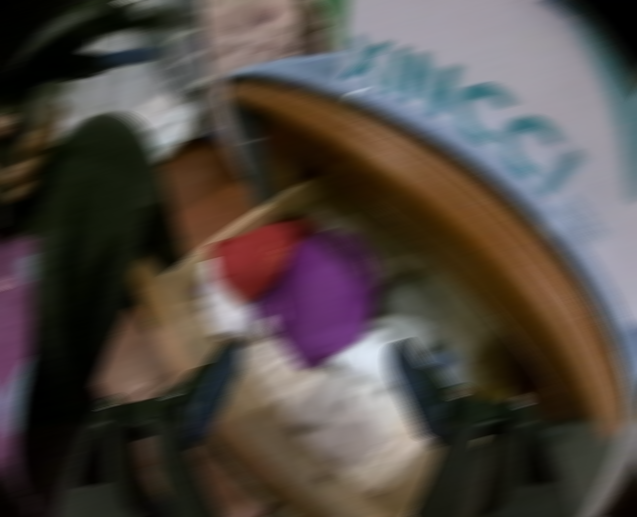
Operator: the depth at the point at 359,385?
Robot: 9.3 inches
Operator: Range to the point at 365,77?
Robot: 5.5 inches
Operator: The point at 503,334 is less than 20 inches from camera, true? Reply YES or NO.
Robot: YES
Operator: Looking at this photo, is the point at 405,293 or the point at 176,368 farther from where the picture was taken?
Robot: the point at 405,293
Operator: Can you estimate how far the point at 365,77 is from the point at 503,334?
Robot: 13.9 inches
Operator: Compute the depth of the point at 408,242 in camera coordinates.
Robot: 13.3 inches
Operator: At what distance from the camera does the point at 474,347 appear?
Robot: 10.6 inches
